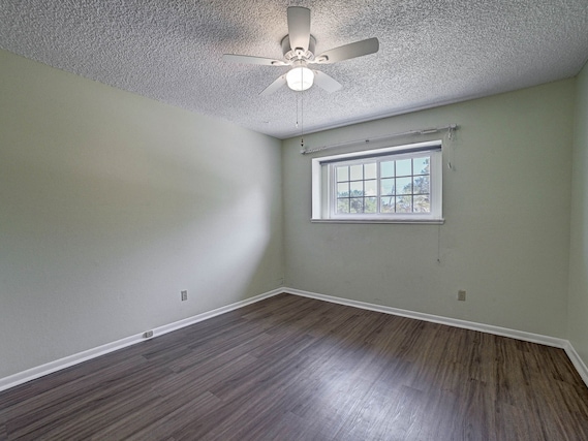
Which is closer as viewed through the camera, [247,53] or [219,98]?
[247,53]

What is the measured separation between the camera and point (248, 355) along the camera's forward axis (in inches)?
95.5

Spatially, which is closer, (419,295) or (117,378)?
(117,378)

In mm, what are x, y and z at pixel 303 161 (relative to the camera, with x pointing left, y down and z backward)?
(-130, -904, -4215)

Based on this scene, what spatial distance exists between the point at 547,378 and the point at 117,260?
12.0 ft

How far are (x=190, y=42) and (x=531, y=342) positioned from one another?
3.91 m

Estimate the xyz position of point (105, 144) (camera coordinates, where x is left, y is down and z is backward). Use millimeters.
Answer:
(1728, -699, -2418)

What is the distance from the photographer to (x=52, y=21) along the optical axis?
5.29 ft

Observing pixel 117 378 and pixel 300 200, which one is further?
pixel 300 200

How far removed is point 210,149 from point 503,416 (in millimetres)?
3502

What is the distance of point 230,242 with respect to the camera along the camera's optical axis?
142 inches

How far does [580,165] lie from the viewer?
2.38 m

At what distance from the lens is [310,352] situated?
2.51 meters

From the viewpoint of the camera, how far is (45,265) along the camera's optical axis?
207 centimetres

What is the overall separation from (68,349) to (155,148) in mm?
1979

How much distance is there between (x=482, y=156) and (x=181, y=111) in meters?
3.26

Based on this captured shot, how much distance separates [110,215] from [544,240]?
4.04m

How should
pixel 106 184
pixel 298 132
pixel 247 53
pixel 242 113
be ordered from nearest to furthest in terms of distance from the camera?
pixel 247 53 → pixel 106 184 → pixel 242 113 → pixel 298 132

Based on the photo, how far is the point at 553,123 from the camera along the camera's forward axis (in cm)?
261

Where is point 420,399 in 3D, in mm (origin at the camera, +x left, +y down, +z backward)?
(-846, 1210, -1892)

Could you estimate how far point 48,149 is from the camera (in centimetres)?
208

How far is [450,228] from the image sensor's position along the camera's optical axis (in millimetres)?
3124

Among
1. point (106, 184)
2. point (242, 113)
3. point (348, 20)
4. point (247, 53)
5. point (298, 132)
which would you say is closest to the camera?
point (348, 20)
